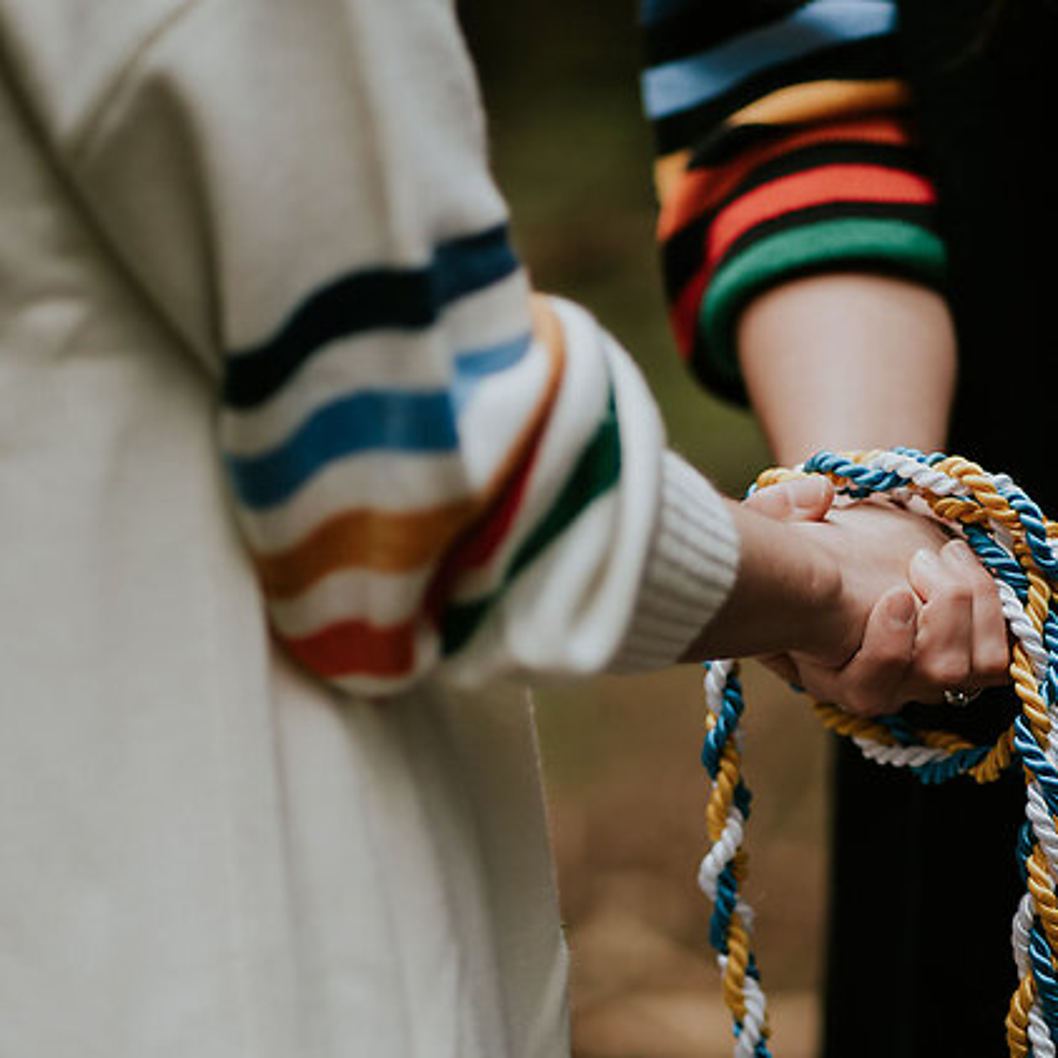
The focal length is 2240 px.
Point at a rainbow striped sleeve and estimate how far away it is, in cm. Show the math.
Pixel: (408, 458)
Opposite edges: (312, 669), (503, 227)
Size in the image = √((503 − 312)² + (669 − 227)²) = 482 px
True size ≈ 20.0 cm
Distance = focal length × true size / size in the image = 2240 × 20.0 / 482 = 92.9 cm
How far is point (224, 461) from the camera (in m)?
0.942
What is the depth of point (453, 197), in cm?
92.5
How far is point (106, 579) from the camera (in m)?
0.929
